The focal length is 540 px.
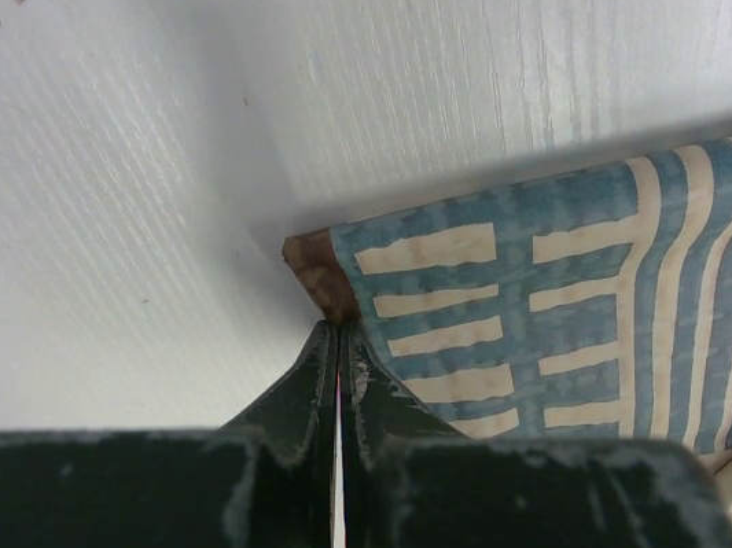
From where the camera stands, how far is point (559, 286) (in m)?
0.135

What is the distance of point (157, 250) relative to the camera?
0.132m

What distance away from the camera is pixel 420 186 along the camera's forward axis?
12.5cm

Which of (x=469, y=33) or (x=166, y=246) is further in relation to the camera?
(x=166, y=246)

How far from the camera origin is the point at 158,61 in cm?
10.5

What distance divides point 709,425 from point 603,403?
0.042 meters

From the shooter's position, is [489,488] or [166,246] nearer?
[489,488]

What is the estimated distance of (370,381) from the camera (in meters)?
0.098

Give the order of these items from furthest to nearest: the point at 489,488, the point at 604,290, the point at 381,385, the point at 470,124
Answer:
the point at 604,290, the point at 470,124, the point at 381,385, the point at 489,488

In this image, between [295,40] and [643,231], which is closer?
[295,40]

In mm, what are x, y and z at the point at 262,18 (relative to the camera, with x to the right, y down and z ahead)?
(-20, -49, 101)

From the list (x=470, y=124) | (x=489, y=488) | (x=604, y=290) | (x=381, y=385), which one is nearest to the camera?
(x=489, y=488)

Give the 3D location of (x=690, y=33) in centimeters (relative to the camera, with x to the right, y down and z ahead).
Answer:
(6.5, -4.8, 10.7)

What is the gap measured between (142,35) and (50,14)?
0.68 inches

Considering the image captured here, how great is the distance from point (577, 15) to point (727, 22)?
0.030m

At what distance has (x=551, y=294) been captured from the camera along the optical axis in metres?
0.137

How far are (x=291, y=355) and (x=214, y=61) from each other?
8.4 centimetres

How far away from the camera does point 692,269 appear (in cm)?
13.7

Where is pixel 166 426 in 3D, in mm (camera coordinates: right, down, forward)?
(-67, 51, 179)

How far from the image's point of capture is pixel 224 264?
135 mm

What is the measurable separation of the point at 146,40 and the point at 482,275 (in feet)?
0.294

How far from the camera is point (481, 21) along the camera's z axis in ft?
0.340

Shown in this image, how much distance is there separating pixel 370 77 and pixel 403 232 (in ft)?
0.114
